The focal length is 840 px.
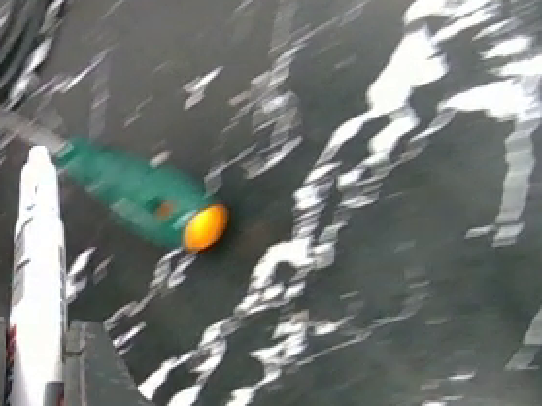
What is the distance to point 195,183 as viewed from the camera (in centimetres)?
32.5

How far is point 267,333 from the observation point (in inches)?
12.46

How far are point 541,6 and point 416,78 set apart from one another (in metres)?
0.043

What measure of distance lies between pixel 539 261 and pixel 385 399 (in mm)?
65

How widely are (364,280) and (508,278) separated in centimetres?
4.6

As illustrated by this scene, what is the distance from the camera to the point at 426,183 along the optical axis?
0.980 feet

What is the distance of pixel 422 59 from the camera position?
308 mm

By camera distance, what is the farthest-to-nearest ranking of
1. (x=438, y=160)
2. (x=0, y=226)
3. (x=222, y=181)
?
(x=0, y=226)
(x=222, y=181)
(x=438, y=160)

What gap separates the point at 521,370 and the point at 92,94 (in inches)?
8.37

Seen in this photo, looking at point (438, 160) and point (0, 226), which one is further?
point (0, 226)

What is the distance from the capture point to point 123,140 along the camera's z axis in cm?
36.6

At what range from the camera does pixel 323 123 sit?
0.321 metres

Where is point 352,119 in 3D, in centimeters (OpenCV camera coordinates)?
(2.7, -2.9, 31.5)

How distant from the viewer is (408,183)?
301 mm

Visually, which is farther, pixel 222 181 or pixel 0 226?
pixel 0 226

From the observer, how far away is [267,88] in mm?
335

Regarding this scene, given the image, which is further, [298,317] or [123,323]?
[123,323]

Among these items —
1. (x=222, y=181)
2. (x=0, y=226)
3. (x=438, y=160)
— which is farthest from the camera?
(x=0, y=226)

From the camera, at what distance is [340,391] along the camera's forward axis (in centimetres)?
29.9

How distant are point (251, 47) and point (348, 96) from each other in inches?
1.88

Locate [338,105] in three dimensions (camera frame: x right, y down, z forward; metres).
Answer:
(0.023, -0.035, 0.319)

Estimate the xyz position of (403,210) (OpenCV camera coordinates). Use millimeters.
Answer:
(42, 3, 301)

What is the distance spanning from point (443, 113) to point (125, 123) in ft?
0.449
